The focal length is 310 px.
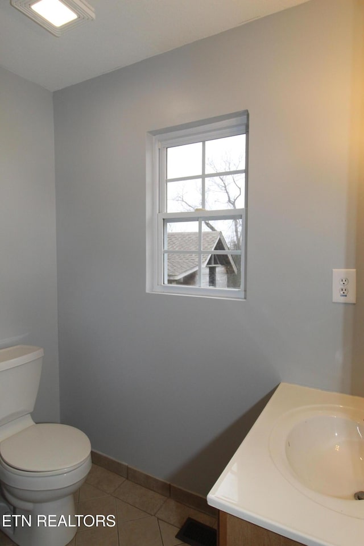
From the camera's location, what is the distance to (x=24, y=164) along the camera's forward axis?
6.42 feet

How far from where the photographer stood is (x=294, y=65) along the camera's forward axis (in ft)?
4.42

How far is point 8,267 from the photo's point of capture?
189cm

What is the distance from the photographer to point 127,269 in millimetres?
1874

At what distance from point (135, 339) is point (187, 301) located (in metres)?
0.43

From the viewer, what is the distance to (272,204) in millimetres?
1423

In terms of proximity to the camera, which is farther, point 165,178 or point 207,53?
point 165,178

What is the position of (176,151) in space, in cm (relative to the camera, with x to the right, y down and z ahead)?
(-3, -72, 184)

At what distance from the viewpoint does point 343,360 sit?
1306 millimetres

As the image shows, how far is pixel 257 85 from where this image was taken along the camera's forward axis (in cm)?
143

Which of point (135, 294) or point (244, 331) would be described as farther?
point (135, 294)

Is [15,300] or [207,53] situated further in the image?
[15,300]

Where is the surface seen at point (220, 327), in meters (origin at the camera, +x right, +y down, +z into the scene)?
(0.20, 0.28, 1.58)

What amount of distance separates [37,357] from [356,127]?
195 centimetres

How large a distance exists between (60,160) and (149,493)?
7.10 feet

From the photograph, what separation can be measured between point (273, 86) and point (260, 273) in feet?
2.77

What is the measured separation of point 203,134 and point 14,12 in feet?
3.32

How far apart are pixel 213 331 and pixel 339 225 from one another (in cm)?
77

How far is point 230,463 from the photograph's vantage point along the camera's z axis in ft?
2.85

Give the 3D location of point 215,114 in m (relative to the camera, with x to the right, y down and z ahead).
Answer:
(0.17, -0.79, 1.55)

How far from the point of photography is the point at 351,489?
3.15 feet
